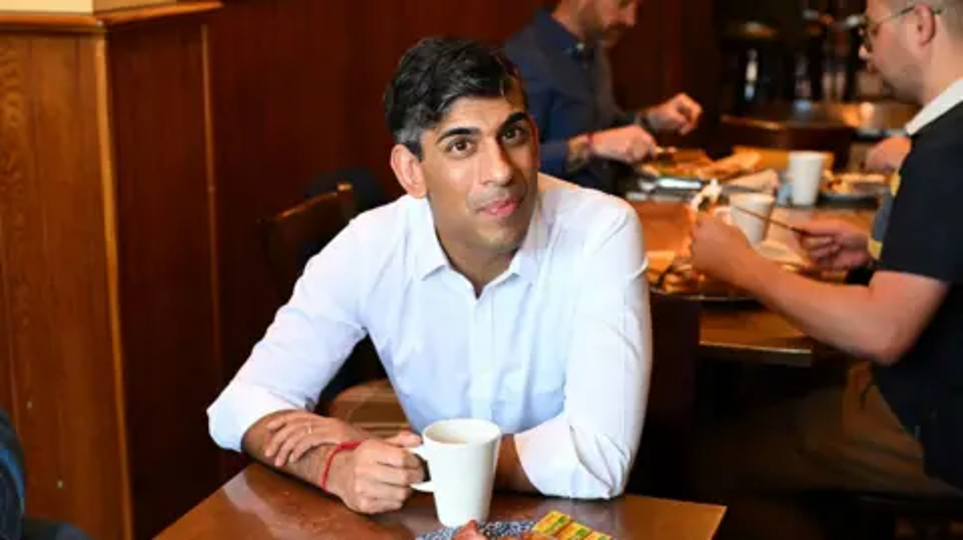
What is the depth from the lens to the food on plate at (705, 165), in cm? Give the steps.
Edge pixels: (640, 165), (756, 167)
Physical size across the view ≈ 29.8 cm
Size in pixels = √((756 - 640)² + (167 - 165)²) = 116 px
Focal length ≈ 1350 px
Distance from the camera = focal length × physical size / size in pixels = 1350 × 29.8 / 116 = 346.8 cm
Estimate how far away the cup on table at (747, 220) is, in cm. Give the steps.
Edge pixels: (753, 192), (753, 244)
Physical size across the view ≈ 10.7 cm
Size in pixels = 244 - 192 = 52 px
Distance from the camera = focal length × physical size / size in pixels = 1350 × 10.7 / 52 = 277.8 cm
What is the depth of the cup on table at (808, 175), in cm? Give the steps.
Edge pixels: (808, 150), (808, 206)
Physical size across the view ≈ 13.3 cm
Size in pixels = 206 - 150 = 56 px
Distance from the camera = focal length × physical size / size in pixels = 1350 × 13.3 / 56 = 320.6 cm
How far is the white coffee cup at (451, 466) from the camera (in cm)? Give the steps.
Edge pixels: (457, 418), (457, 527)
Physical size across the view ≈ 12.7 cm
Size in pixels = 527 - 418 = 109 px
Distance from the camera = focal length × physical size / size in pixels = 1350 × 12.7 / 109 = 157.3 cm
